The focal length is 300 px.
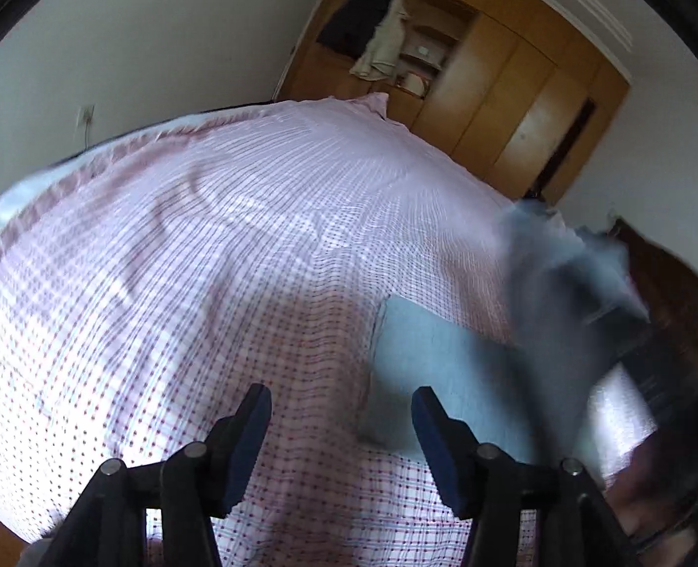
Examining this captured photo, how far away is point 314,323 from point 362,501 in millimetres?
126

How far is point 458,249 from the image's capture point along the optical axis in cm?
47.1

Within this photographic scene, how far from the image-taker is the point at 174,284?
7.18 inches

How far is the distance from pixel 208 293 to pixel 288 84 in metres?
3.483

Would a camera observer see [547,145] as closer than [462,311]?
No

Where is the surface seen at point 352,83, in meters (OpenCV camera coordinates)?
(0.052, -2.073, 2.641)

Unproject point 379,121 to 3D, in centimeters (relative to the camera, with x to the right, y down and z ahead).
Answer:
(14.3, -73.5, 123.0)

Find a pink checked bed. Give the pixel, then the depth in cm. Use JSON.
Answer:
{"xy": [179, 272], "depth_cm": 19.2}

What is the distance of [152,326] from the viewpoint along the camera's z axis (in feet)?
0.501

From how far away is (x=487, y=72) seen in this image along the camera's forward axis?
6.523 feet

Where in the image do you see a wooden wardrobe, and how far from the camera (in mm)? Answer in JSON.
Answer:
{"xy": [514, 98], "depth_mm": 2051}

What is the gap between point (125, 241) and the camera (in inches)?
7.02

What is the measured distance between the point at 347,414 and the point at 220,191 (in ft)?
0.810

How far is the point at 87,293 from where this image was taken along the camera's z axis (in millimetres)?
140

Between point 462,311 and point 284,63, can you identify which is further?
point 284,63

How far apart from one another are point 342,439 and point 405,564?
9.3cm

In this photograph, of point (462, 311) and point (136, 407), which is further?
point (462, 311)

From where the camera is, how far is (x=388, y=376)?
21.1cm

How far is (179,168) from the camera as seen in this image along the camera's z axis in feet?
0.886
